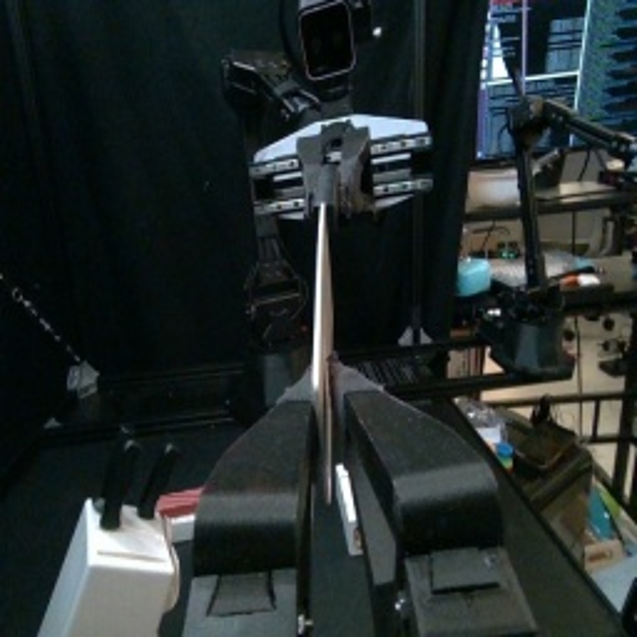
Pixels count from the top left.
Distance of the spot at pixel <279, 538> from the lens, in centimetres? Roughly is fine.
7
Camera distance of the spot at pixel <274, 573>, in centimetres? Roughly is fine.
7
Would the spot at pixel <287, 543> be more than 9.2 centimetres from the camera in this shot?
no
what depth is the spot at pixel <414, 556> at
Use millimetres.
70
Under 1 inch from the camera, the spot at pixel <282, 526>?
no
